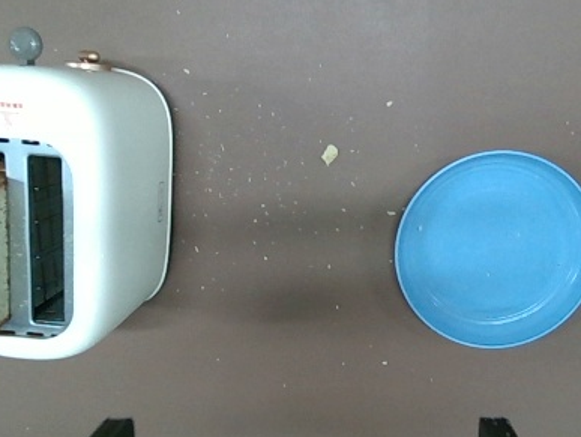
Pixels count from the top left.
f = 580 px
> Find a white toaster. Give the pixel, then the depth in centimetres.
(117, 189), 45.3 cm
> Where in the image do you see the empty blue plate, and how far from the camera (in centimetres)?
(499, 247), 56.2 cm
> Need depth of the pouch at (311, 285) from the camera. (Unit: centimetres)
Not in the image
